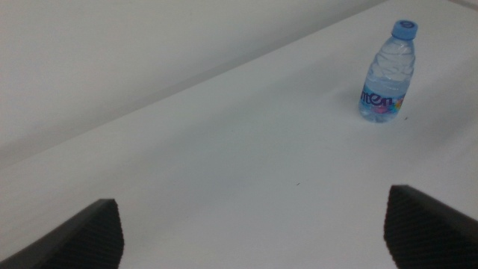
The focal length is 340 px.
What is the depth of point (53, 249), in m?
0.083
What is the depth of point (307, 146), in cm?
53.2
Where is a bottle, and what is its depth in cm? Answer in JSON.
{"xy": [386, 73], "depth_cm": 49.7}
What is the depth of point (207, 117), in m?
0.594
